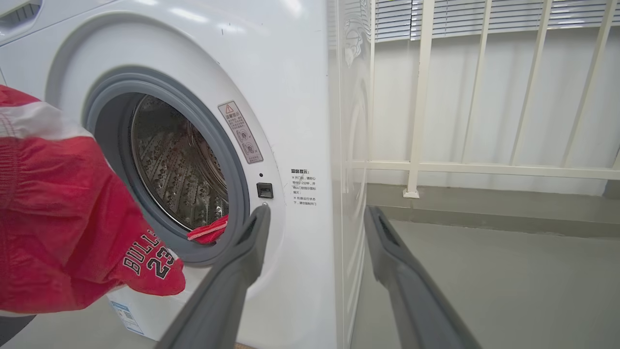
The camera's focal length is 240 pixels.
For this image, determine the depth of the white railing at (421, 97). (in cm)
Depth: 93.7 centimeters.
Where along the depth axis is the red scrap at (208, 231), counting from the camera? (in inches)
I'd estimate 17.5 inches.
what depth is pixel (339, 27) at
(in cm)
Its depth is about 24.4 centimeters.
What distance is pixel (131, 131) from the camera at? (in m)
About 0.459 meters.
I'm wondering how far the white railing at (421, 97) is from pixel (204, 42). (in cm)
Looks like 89.9 centimeters.
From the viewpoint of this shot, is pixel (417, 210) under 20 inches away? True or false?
false
